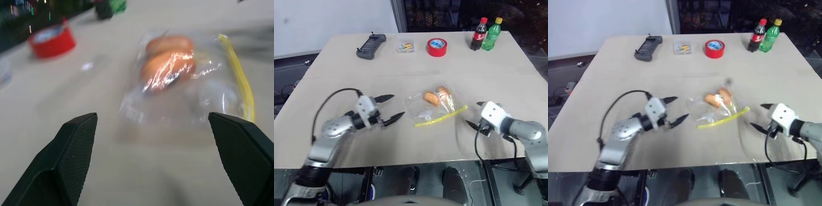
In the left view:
[request] quick check: the spot at pixel (67, 129) or the spot at pixel (172, 77) closer to cam?
(A) the spot at pixel (67, 129)
(B) the spot at pixel (172, 77)
[reply] (A) the spot at pixel (67, 129)
[request] how far away is the spot at pixel (60, 132) from the camera in this shot
(A) 0.041 meters
(B) 0.119 meters
(C) 0.069 meters
(D) 0.024 meters
[reply] (C) 0.069 meters
[request] Is the spot at pixel (59, 134) or is the spot at pixel (162, 41) the farther one from the camera?
(A) the spot at pixel (162, 41)
(B) the spot at pixel (59, 134)
[reply] (A) the spot at pixel (162, 41)
[request] What's the depth to the spot at pixel (57, 96)?
(A) 0.260 meters
(B) 0.442 meters
[reply] (A) 0.260 meters
[request] Quick one: depth of the spot at pixel (70, 83)?
(A) 0.280 meters
(B) 0.416 meters
[reply] (A) 0.280 meters
[request] need distance the spot at pixel (59, 134) to the spot at pixel (60, 132)
[reply] 0.001 meters
